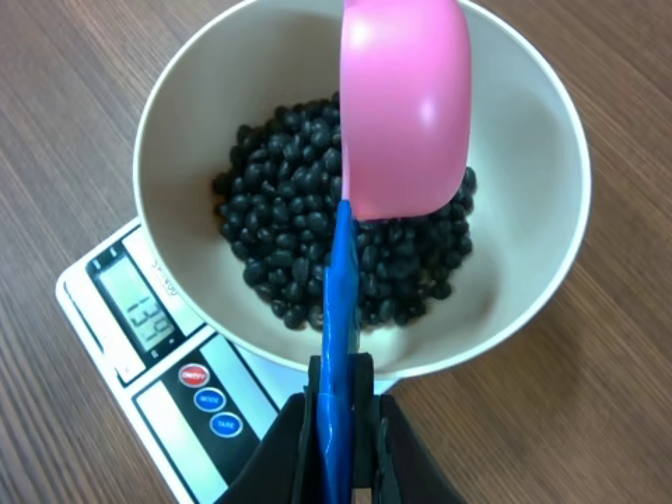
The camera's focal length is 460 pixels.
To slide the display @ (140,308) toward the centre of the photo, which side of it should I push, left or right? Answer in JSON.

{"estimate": "left"}

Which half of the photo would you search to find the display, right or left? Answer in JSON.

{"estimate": "left"}

